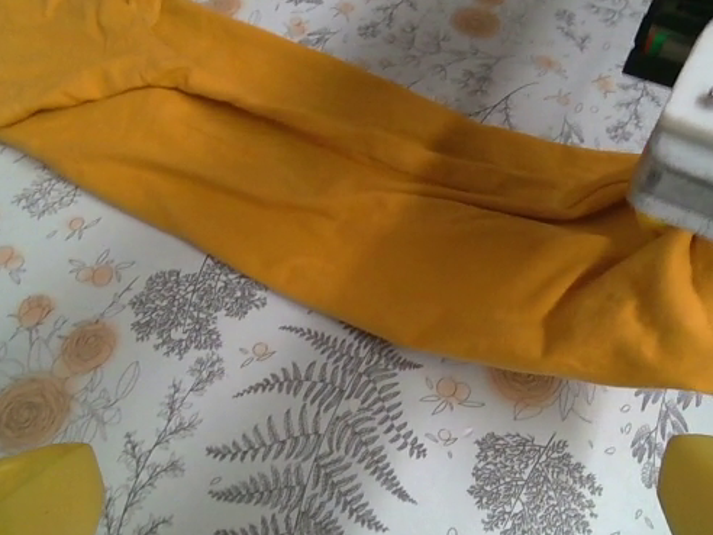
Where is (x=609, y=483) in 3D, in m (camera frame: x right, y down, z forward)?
(0.122, 0.104, 0.269)

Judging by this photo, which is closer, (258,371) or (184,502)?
(184,502)

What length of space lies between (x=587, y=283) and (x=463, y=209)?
0.305 ft

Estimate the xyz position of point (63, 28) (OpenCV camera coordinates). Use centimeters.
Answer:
(-20.9, -17.0, 40.1)

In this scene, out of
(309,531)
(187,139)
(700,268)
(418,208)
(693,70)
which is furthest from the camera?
(187,139)

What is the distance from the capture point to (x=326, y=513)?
0.854ft

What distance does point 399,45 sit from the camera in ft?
1.41

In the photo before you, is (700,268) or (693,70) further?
(700,268)

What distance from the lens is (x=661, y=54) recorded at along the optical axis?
19.1cm

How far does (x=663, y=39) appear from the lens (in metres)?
0.19

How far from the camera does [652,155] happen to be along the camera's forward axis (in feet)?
0.48

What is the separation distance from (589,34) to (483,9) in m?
0.09

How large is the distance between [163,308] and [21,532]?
24.3cm

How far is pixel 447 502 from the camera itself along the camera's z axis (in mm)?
264

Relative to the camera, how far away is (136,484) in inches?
10.44

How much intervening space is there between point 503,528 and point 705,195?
18.1cm

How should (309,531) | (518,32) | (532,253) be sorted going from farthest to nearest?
(518,32), (532,253), (309,531)

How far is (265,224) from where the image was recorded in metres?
0.33

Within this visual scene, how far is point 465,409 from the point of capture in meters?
0.29

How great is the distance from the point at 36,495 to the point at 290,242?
250 millimetres

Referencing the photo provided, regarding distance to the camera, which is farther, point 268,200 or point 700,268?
point 268,200

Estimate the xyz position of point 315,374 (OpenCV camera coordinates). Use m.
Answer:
(-0.021, 0.055, 0.294)

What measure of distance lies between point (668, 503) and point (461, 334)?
0.596 feet
